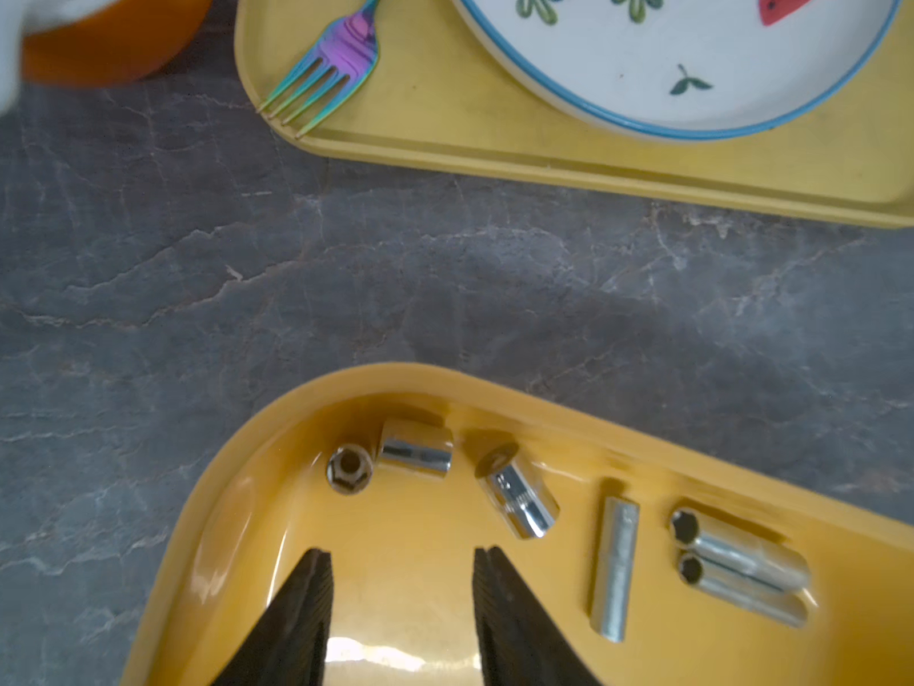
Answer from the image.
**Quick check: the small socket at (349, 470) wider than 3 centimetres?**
Nope

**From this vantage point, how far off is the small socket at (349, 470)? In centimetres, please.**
Around 12.6 centimetres

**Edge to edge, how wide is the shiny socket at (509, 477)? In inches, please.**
Around 0.7 inches

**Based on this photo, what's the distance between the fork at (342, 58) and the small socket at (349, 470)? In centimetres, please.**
Around 14.4 centimetres

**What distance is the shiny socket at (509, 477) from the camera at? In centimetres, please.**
Around 13.1 centimetres

